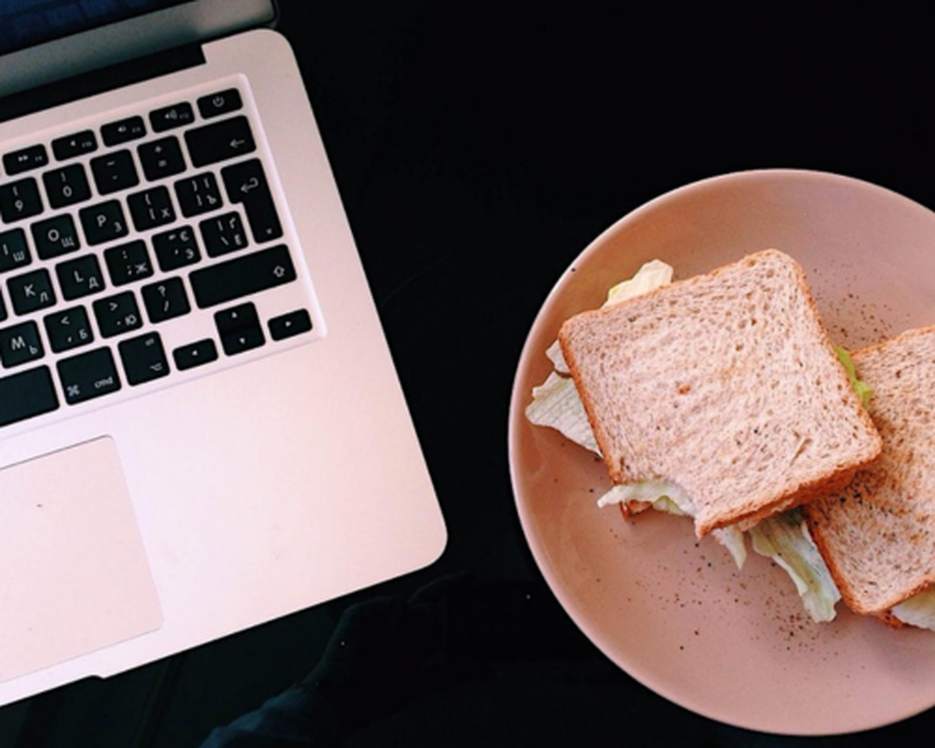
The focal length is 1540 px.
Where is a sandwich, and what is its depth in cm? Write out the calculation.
Location: (717, 406)
Opposite edges: (597, 309), (836, 589)
Size in pixels = sqrt((836 - 597)**2 + (589 - 309)**2) = 368 px
Real size ~ 14.0 cm
Distance from the camera = focal length * real size / size in pixels = 1540 * 14.0 / 368 = 58.6 cm
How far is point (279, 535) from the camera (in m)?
0.58
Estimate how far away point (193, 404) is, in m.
0.58
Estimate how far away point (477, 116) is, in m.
0.62
